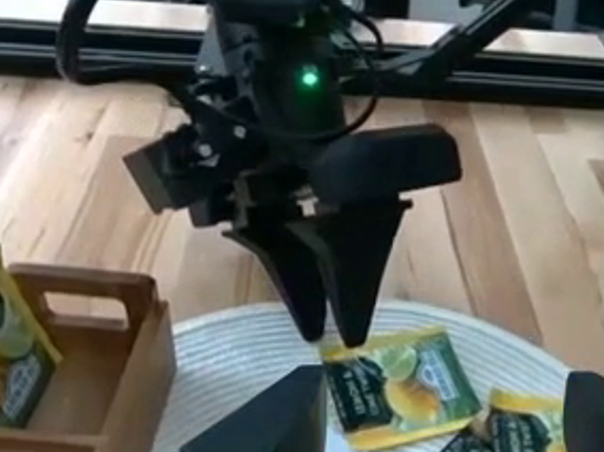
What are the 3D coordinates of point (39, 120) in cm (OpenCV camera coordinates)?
(-20.2, -8.1, 58.3)

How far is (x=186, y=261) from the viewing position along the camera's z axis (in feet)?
1.474

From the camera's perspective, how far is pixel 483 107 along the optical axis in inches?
24.67

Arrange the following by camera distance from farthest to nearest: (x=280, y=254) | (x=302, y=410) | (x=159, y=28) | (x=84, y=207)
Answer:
(x=159, y=28), (x=84, y=207), (x=280, y=254), (x=302, y=410)

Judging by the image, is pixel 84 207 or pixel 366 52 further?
pixel 366 52

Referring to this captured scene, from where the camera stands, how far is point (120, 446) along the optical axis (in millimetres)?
297

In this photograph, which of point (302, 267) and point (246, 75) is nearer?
point (246, 75)

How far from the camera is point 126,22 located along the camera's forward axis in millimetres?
715

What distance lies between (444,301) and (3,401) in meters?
0.245

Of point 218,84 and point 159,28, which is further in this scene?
point 159,28

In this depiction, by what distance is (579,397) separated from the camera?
0.094m

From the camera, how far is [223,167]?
32.4cm

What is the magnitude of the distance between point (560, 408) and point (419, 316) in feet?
0.325

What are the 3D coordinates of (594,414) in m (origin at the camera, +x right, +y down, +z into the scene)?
(0.039, 0.025, 0.087)

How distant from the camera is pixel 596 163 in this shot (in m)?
0.558

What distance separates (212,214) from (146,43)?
327 millimetres

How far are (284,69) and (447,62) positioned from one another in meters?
0.325

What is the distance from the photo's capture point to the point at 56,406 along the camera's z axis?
13.67 inches

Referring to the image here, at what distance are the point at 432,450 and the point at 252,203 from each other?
15.4cm

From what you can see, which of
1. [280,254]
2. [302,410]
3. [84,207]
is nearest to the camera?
[302,410]

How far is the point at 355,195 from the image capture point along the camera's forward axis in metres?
0.281

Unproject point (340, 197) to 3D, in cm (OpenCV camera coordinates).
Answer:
(1.7, -1.1, 28.4)

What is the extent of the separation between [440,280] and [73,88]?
0.370 m
